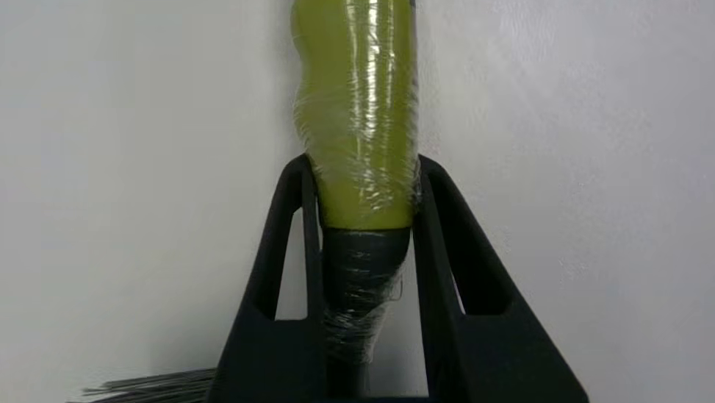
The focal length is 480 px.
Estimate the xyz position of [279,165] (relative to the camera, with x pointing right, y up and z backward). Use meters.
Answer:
(-0.025, 0.011, -0.149)

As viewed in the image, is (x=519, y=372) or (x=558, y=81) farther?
(x=558, y=81)

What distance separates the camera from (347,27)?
100mm

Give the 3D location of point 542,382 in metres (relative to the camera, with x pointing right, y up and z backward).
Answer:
(0.026, -0.026, -0.070)

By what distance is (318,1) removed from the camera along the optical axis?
4.02 inches

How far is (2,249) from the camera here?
0.157m

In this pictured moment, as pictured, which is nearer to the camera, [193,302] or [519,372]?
[519,372]

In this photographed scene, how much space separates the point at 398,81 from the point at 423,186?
2.4cm

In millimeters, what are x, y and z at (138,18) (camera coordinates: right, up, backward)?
(-74, 62, -153)

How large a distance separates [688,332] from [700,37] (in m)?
0.085

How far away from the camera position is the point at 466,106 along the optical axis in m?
0.145

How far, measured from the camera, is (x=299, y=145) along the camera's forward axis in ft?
0.489

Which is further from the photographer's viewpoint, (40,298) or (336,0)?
(40,298)

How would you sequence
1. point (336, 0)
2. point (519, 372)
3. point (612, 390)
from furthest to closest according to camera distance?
point (612, 390)
point (336, 0)
point (519, 372)

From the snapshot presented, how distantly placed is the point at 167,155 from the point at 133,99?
0.89 inches

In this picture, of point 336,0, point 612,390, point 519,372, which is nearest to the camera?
point 519,372

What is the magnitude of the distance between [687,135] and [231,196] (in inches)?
5.40

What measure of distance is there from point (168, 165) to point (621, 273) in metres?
0.143

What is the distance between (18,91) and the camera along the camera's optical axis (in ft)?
0.514

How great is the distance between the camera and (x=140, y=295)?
0.502 feet

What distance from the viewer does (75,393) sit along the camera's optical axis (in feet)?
0.506

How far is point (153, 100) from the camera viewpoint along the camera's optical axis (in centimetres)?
15.3

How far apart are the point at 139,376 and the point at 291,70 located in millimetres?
112
